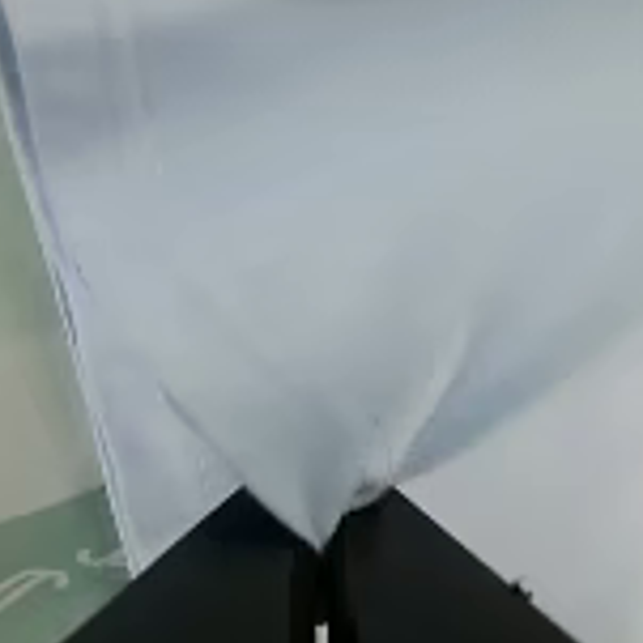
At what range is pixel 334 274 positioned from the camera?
23.9 cm

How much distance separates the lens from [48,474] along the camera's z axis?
0.701ft

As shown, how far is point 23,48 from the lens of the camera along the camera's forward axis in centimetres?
18.5

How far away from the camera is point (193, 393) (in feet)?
0.748

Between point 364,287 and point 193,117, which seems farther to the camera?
point 364,287

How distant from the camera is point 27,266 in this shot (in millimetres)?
197

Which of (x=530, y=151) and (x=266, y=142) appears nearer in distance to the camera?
(x=266, y=142)

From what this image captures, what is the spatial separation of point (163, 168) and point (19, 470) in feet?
0.225

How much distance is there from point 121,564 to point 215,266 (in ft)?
0.232

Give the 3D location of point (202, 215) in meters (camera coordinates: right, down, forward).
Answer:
(-0.025, -0.022, 0.216)

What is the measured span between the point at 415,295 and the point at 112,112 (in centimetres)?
9.1

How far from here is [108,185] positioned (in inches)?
7.98

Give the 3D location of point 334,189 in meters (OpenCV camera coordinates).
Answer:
(0.003, -0.030, 0.231)

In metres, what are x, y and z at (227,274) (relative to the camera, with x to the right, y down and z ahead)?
(-0.020, -0.010, 0.224)

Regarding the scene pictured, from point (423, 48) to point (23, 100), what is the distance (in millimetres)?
91

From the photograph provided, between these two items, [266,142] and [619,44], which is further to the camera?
[619,44]

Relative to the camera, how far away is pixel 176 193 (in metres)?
0.211

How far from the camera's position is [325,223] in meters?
0.233

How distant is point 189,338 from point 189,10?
0.069 meters

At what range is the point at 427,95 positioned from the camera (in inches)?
9.28

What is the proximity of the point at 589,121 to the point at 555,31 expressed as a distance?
1.08 inches
